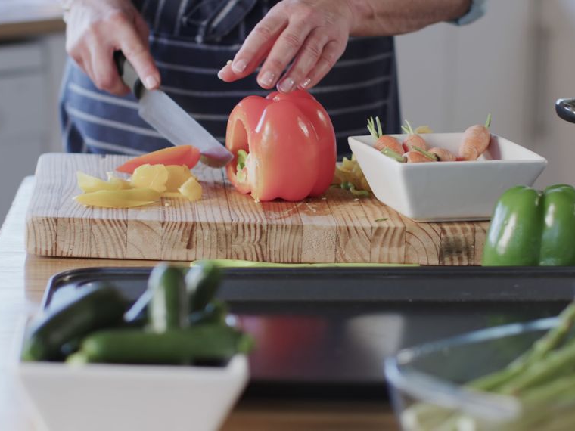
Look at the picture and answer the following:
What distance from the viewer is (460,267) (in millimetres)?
1049

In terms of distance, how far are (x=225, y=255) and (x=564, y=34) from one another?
2.77 meters

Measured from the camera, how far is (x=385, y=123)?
6.45ft

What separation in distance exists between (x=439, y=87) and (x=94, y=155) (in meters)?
2.41

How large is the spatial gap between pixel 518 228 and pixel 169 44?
930 mm

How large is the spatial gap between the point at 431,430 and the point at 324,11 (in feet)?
2.95

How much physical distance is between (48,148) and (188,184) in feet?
5.37

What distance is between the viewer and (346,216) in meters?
1.30

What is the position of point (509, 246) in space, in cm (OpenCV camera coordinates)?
(24, 3, 109)

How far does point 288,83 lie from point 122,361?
0.74 m

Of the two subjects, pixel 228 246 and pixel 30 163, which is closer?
pixel 228 246

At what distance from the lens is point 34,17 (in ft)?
9.14

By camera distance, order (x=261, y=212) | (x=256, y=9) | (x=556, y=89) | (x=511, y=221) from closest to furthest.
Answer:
(x=511, y=221)
(x=261, y=212)
(x=256, y=9)
(x=556, y=89)

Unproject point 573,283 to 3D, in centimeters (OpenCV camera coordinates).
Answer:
(29, 7, 102)

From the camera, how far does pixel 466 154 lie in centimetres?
134

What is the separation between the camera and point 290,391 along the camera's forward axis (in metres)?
0.81

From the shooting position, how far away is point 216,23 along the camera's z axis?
1.79 m

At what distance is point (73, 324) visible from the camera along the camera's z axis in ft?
2.36

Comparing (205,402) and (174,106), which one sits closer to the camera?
(205,402)

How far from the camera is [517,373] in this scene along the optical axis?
2.27 ft

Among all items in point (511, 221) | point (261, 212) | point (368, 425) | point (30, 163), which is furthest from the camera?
point (30, 163)

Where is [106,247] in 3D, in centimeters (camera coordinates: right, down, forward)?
(-23, 4, 127)

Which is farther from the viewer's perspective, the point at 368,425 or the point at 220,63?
the point at 220,63
